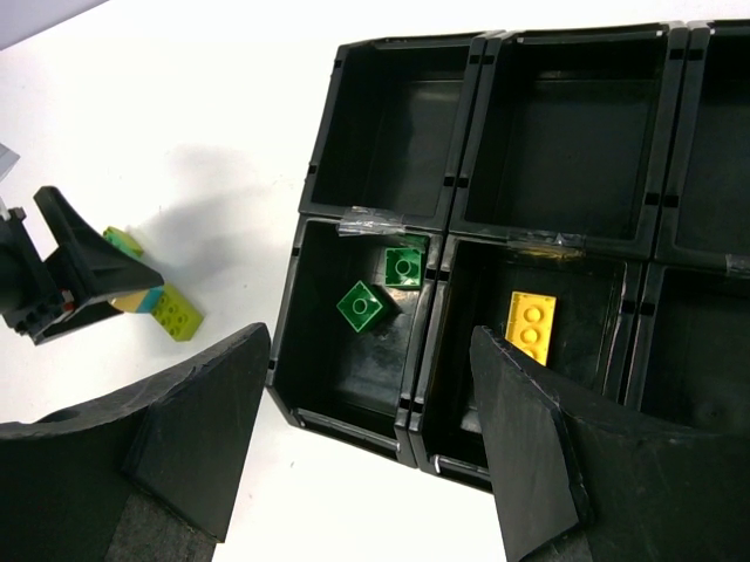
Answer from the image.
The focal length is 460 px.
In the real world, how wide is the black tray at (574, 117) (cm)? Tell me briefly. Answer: Close to 11.9 centimeters.
